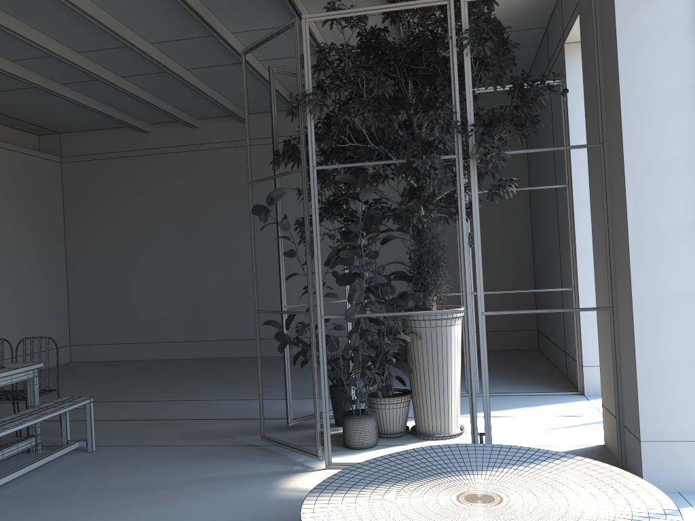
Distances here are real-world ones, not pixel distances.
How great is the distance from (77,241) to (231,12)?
6550 mm

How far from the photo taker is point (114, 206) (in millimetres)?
11180

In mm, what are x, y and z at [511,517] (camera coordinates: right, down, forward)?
(709, 1114, 2602)

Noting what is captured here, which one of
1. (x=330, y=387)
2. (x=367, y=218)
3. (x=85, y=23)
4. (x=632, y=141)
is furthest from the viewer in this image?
(x=85, y=23)

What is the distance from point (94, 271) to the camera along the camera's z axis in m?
11.2

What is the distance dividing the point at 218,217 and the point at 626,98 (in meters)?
8.14

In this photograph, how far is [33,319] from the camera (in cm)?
1039

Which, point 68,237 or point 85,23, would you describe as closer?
point 85,23

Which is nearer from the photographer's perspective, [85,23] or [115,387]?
[85,23]

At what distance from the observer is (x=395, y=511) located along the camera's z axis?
108 inches

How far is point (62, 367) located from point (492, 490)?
9.71 m

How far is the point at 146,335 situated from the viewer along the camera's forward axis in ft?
36.3

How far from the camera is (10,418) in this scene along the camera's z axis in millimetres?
4590

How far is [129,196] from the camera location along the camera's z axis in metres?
11.1

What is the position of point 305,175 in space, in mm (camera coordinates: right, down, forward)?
(-315, -643, 4546)

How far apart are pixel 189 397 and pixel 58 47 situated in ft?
14.6

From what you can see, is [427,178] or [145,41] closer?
[427,178]

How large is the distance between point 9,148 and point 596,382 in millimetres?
9590

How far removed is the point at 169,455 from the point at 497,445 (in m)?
2.84

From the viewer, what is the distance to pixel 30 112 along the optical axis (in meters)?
9.89

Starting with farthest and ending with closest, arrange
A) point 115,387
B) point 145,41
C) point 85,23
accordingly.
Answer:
point 115,387, point 145,41, point 85,23

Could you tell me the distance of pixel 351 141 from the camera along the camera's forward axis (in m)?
5.32

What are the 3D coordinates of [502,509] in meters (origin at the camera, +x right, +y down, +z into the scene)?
(0.70, 1.12, 2.70)
